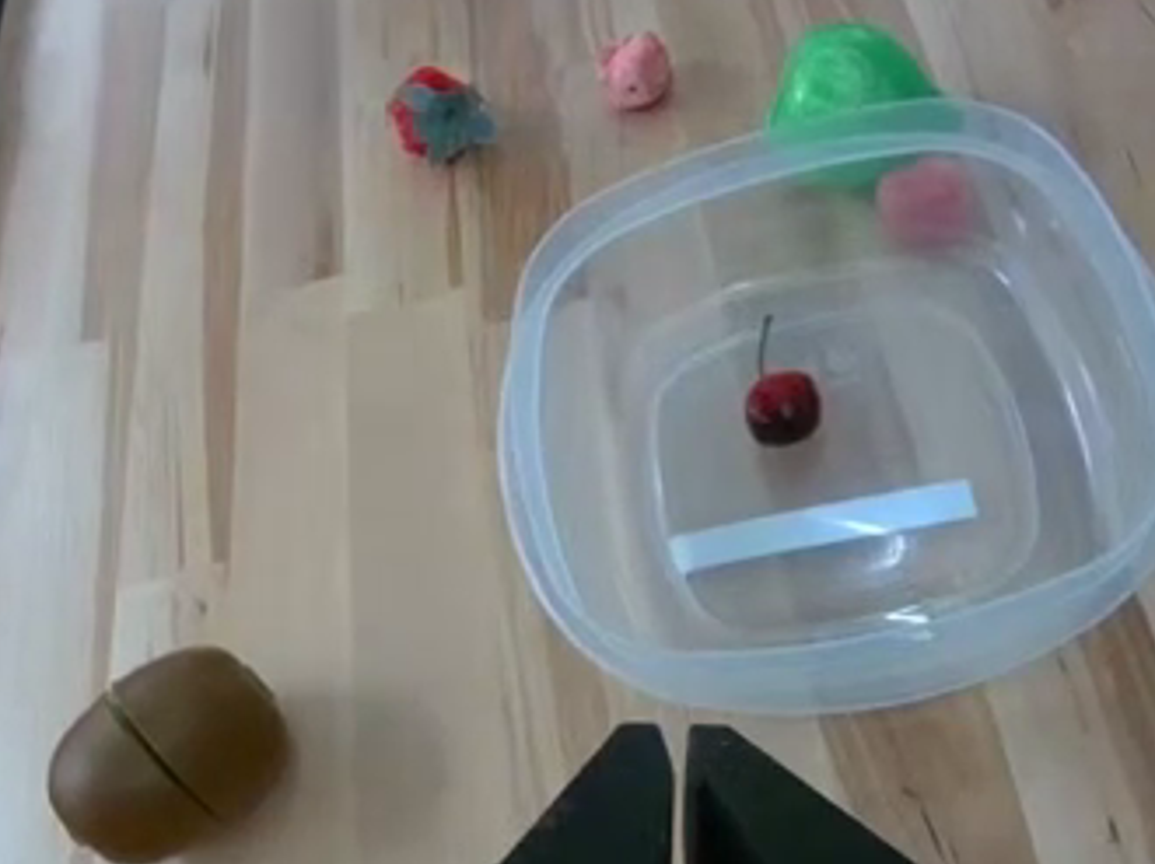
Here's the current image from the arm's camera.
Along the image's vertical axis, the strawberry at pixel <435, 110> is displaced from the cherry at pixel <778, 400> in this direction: up.
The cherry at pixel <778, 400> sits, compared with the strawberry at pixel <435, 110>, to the right in the photo.
